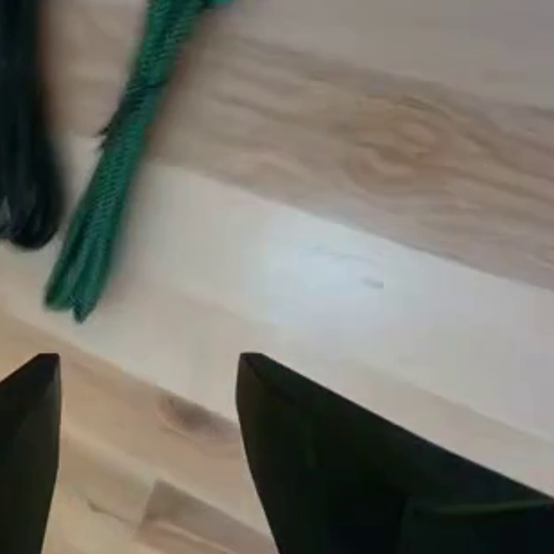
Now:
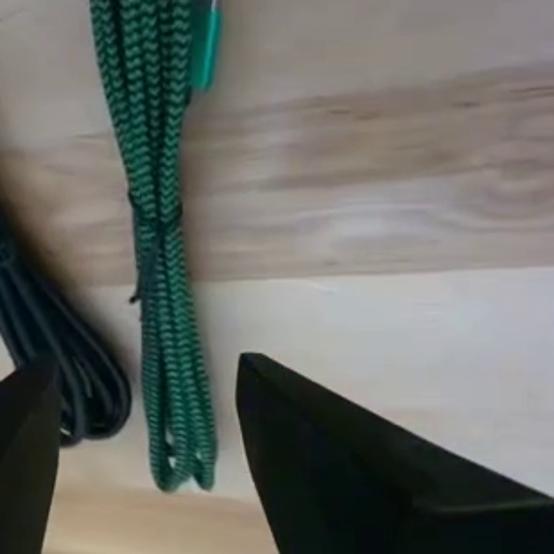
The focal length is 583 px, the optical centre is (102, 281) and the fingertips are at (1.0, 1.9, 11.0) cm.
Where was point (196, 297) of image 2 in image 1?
[141, 170]
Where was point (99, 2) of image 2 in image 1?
out of view
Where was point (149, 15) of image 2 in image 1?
out of view
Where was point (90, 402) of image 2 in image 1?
[25, 218]
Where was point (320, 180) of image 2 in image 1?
[263, 111]
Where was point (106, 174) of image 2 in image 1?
[123, 45]
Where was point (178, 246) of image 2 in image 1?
[149, 110]
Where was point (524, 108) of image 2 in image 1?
[408, 113]
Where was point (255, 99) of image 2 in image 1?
[250, 33]
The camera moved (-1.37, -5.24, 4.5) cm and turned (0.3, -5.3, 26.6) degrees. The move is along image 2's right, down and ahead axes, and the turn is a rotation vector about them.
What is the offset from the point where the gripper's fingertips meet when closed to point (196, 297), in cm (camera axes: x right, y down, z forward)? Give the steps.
Match in image 1: (141, 170)
Lens distortion: small
With the camera's turn undone = (141, 170) rotated by (-0.3, 5.3, -26.6) degrees = (140, 154)
Shift in y = 154 − 297 = -143 px
Pixels from centre = 154 − 281 = -127 px
Depth = (focal length × move down − pixels from centre × move ahead) ÷ shift = (583 × (-5.24) − (-127) × 4.5) ÷ (-143) = (-3054.92 − (-571.5)) ÷ (-143) = -2483.42 ÷ (-143) = 17.4 cm
Right of the camera = (x − centre x) × depth ÷ focal length = (196 − 102) × 17.4 ÷ 583 = 2.8 cm
Down from the camera = (y − centre y) × depth ÷ focal length = (297 − 281) × 17.4 ÷ 583 = 0.5 cm
Offset = (right, down, depth) − fingertips = (2.8, 0.5, 17.4) − (1.0, 1.9, 11.0) = (1.8, -1.4, 6.4) cm
If I closed now, would that point be between the fingertips? no
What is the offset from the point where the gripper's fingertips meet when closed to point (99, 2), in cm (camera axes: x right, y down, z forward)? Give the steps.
Match in image 1: out of view, so can't triangulate
Estimated depth ≈ 12.7 cm
Right of the camera = (x − centre x) × depth ÷ focal length = (99 − 102) × 12.7 ÷ 583 = -0.1 cm
Down from the camera = (y − centre y) × depth ÷ focal length = (2 − 281) × 12.7 ÷ 583 = -6.1 cm
Offset = (right, down, depth) − fingertips = (-0.1, -6.1, 12.7) − (1.0, 1.9, 11.0) = (-1.1, -8.0, 1.7) cm
If I closed now, would that point be between the fingertips? no
